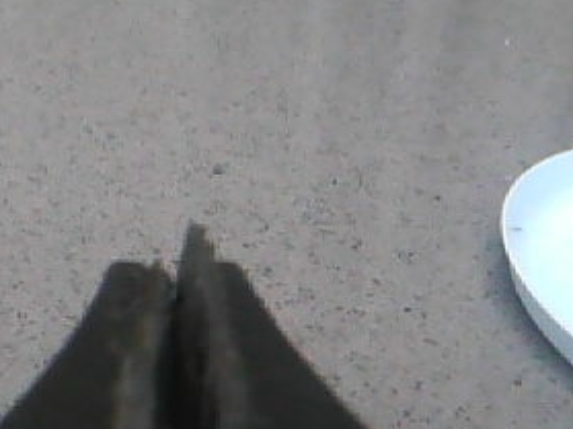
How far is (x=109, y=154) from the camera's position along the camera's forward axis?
45.5cm

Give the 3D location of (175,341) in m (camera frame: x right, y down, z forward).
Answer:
(-0.012, 0.014, 0.114)

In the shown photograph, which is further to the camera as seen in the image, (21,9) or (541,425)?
(21,9)

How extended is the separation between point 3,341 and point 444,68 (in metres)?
0.316

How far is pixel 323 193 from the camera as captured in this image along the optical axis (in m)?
0.448

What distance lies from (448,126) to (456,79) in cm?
5.6

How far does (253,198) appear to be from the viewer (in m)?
0.438

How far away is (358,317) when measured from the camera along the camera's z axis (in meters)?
0.381

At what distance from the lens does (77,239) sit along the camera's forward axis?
400 millimetres

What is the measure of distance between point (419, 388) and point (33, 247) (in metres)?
0.154

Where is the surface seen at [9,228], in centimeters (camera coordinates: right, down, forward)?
(-11.1, 0.6, 40.0)

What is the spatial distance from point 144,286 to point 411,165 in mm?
373

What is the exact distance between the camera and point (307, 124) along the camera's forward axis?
499 mm

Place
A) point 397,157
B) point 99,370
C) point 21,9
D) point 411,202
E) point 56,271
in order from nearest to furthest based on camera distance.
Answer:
point 99,370
point 56,271
point 411,202
point 397,157
point 21,9

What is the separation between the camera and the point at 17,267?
0.380 m

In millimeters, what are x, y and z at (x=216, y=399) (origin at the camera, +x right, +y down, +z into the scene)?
(-6, 16, 90)

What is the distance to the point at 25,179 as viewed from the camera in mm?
430

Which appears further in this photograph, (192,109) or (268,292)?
(192,109)

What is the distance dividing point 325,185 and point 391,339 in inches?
3.89

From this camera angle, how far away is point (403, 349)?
1.213 feet

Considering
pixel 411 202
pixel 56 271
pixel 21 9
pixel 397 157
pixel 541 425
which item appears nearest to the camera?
pixel 541 425

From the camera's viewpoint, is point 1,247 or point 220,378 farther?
point 1,247

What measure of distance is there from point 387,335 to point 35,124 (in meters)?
0.200
